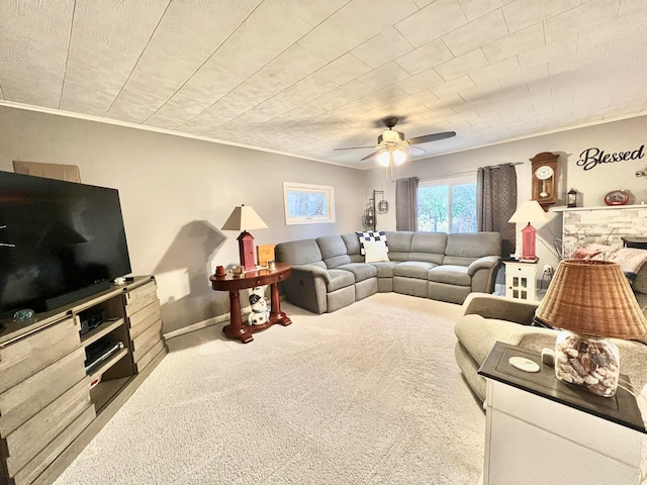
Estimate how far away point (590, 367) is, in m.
0.90
